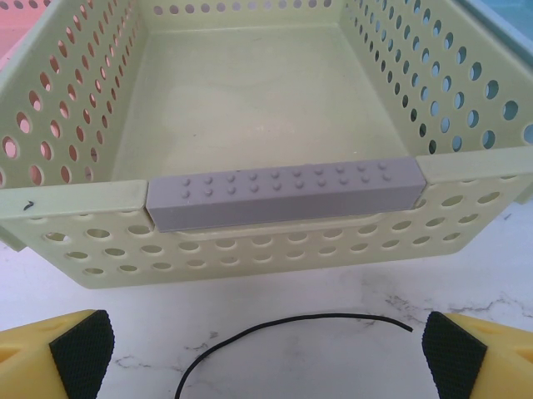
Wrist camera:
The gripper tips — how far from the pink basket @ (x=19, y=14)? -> My estimate: 40.3 centimetres.
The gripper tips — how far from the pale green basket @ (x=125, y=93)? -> My estimate: 21.9 centimetres.
